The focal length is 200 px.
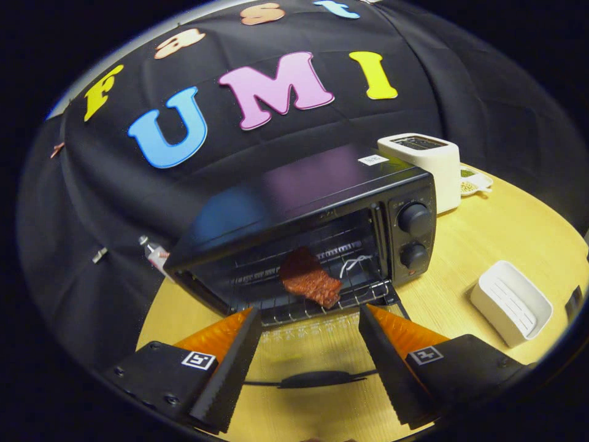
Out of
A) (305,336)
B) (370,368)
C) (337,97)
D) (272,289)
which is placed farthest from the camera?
(337,97)

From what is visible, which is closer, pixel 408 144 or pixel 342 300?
pixel 342 300

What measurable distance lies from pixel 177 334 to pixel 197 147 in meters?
0.683

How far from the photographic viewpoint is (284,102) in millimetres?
603

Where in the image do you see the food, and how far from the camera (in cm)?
(309, 279), 23.2 cm

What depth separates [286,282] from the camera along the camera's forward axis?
0.788ft

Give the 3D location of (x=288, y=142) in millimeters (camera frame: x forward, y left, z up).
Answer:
(681, 24, 326)

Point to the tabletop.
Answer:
(496, 236)

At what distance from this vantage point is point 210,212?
29.3cm

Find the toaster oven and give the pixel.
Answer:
(300, 212)

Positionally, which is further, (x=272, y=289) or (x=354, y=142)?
(x=354, y=142)

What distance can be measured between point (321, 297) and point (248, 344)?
125 mm

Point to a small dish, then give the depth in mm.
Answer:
[474,182], 358 mm

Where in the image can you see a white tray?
[512, 302]

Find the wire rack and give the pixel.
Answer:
(360, 296)

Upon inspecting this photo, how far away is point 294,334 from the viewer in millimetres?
251

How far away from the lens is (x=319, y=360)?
20.0 cm

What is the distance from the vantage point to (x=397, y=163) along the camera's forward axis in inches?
7.94

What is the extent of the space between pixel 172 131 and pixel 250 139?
32.0 cm

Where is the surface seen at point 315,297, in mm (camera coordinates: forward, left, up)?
(213, -23, -100)

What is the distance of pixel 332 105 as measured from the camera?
62.3 cm

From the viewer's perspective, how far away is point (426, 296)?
0.221 metres

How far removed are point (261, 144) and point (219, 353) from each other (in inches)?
28.25
